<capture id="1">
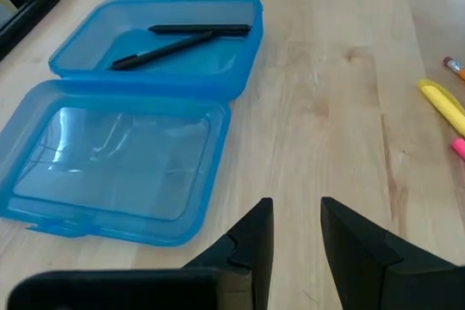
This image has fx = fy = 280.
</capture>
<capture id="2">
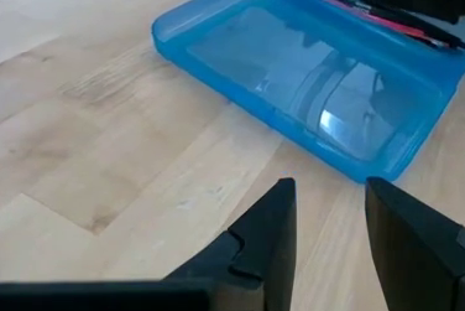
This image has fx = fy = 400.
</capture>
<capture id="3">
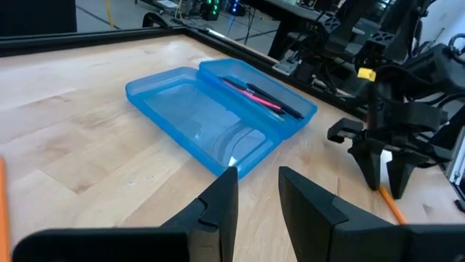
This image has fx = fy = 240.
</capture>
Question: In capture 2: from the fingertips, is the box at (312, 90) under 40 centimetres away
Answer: yes

